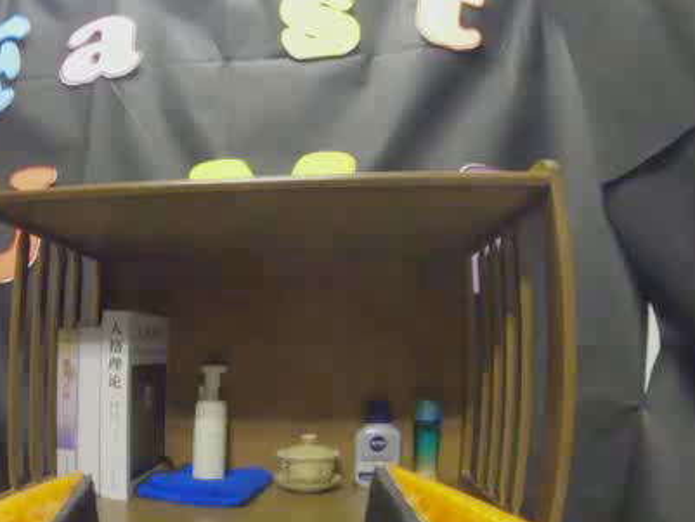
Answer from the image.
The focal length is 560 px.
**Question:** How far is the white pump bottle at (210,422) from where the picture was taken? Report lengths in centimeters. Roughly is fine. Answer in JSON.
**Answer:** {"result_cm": 70}

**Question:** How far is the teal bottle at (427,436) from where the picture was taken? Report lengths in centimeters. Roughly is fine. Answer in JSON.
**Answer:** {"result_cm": 72}

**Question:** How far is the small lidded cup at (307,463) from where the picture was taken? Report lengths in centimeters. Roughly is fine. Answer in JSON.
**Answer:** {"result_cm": 66}

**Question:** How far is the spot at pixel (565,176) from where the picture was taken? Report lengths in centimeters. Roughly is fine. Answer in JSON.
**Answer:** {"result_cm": 112}

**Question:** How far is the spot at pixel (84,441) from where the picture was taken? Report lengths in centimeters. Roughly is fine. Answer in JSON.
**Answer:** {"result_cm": 58}

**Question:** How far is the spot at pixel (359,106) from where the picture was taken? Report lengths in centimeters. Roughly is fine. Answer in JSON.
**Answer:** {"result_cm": 119}

